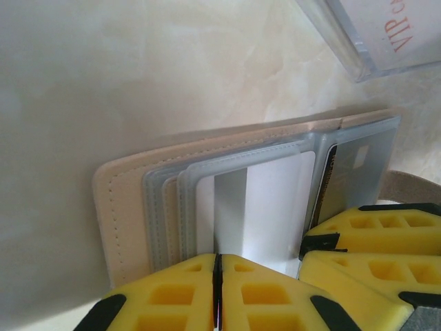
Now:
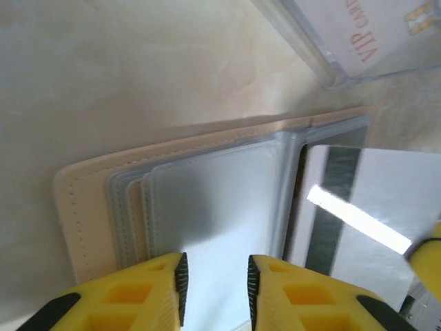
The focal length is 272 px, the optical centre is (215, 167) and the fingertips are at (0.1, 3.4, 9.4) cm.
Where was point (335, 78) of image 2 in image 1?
[362, 70]
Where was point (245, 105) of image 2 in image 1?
[272, 96]
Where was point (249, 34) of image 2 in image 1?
[278, 18]
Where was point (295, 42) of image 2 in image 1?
[324, 29]
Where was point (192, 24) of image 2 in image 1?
[221, 3]
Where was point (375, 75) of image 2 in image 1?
[405, 66]
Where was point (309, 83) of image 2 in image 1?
[336, 75]
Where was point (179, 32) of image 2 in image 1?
[207, 11]
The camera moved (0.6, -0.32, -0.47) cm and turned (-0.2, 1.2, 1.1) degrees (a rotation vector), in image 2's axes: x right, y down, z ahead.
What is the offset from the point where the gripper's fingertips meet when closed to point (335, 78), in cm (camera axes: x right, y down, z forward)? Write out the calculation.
Same point in image 1: (362, 70)
Lens distortion: small
Corrected for the turn = (362, 70) rotated by (0.2, -1.2, -1.1) degrees = (353, 67)
Parallax in x = 353 - 335 = 18 px
Pixels from centre = 353 - 215 = 138 px
Depth = (focal length · move right - pixels from centre · move ahead) / parallax = (272 · 0.6 - 138 · (-0.47)) / 18 = (163.2 - (-64.86)) / 18 = 228.06 / 18 = 12.7 cm
Right of the camera = (x - centre x) · depth / focal length = (335 - 215) · 12.7 / 272 = 5.6 cm
Down from the camera = (y - centre y) · depth / focal length = (78 - 167) · 12.7 / 272 = -4.2 cm
Offset = (right, down, depth) - fingertips = (5.6, -4.2, 12.7) - (0.1, 3.4, 9.4) = (5.5, -7.6, 3.3) cm
If I closed now, would that point be between the fingertips? no
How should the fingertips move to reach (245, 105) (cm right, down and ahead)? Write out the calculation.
Same point in image 1: (272, 96)
Lens distortion: small
Corrected for the turn = (272, 96) rotated by (0.2, -1.2, -1.1) degrees = (265, 94)
Parallax in x = 265 - 245 = 20 px
Pixels from centre = 265 - 215 = 50 px
Depth = (focal length · move right - pixels from centre · move ahead) / parallax = (272 · 0.6 - 50 · (-0.47)) / 20 = (163.2 - (-23.5)) / 20 = 186.7 / 20 = 9.3 cm
Right of the camera = (x - centre x) · depth / focal length = (245 - 215) · 9.3 / 272 = 1.0 cm
Down from the camera = (y - centre y) · depth / focal length = (105 - 167) · 9.3 / 272 = -2.1 cm
Offset = (right, down, depth) - fingertips = (1.0, -2.1, 9.3) - (0.1, 3.4, 9.4) = (0.9, -5.5, -0.1) cm
If I closed now, would that point be between the fingertips? no
